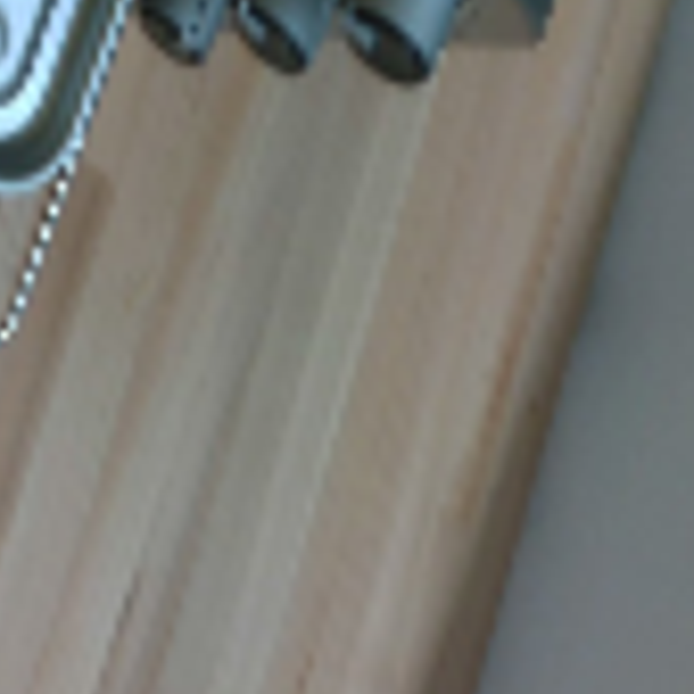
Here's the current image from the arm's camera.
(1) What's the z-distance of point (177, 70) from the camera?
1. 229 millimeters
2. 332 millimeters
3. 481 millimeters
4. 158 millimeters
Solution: 3. 481 millimeters
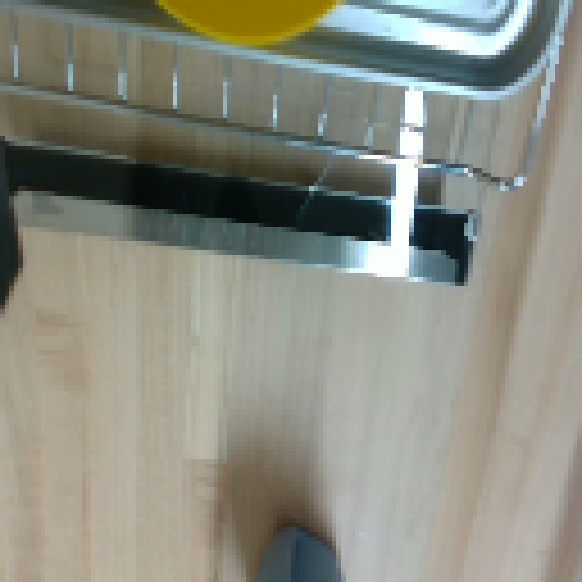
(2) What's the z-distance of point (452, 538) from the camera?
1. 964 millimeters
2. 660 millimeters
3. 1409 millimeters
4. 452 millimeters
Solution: 4. 452 millimeters
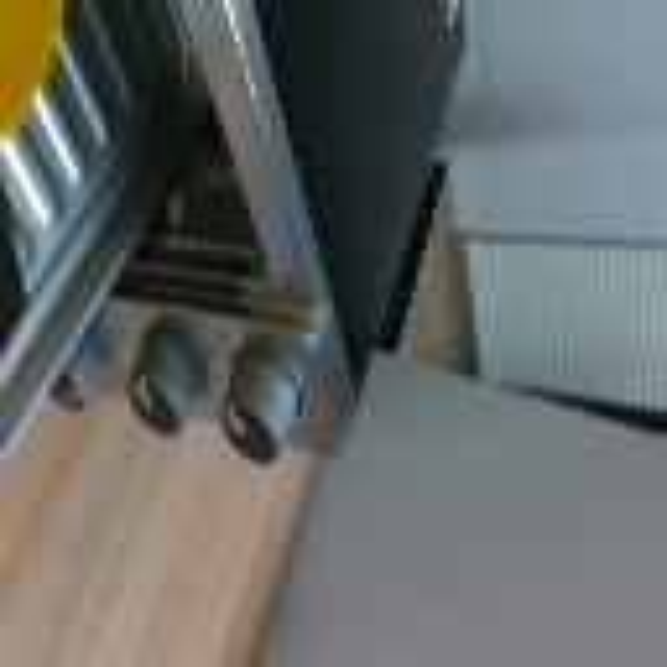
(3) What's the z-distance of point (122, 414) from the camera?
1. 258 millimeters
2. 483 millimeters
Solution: 2. 483 millimeters
